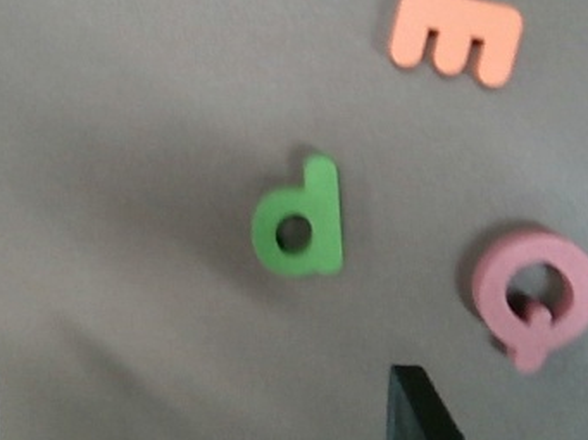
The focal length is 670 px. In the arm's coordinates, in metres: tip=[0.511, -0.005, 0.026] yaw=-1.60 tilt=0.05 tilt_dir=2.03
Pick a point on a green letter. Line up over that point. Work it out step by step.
Green letter: at (316, 204)
Spot straight below the gripper: (204, 343)
Gap right in the image ≈ 0.033 m
Gap up in the image ≈ 0.043 m
Image right, in the arm's axes = (cos(yaw), sin(yaw)) = (cos(-1.60), sin(-1.60)) = (-0.029, -1.000)
Image up, in the arm's axes = (-sin(yaw), cos(yaw)) = (1.000, -0.029)
Move = gap right × image right + gap up × image up = 0.033 × (-0.029, -1.000) + 0.043 × (1.000, -0.029) = (0.042, -0.034) m
Goal = tip + move = (0.511, -0.005) + (0.042, -0.034) = (0.553, -0.039) m
Length of the move = √(0.042² + (-0.034)²) = 0.054 m
Already lined up (within 0.02 m)? 0.054 ≥ 0.02, so no
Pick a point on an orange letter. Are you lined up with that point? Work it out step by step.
Orange letter: at (461, 19)
Spot straight below the gripper: (204, 343)
Gap right in the image ≈ 0.070 m
Gap up in the image ≈ 0.091 m
Image right, in the arm's axes = (cos(yaw), sin(yaw)) = (cos(-1.60), sin(-1.60)) = (-0.029, -1.000)
Image up, in the arm's axes = (-sin(yaw), cos(yaw)) = (1.000, -0.029)
Move = gap right × image right + gap up × image up = 0.070 × (-0.029, -1.000) + 0.091 × (1.000, -0.029) = (0.089, -0.073) m
Goal = tip + move = (0.511, -0.005) + (0.089, -0.073) = (0.600, -0.078) m
Length of the move = √(0.089² + (-0.073)²) = 0.115 m
Lined up (within 0.02 m)? 0.115 ≥ 0.02, so no
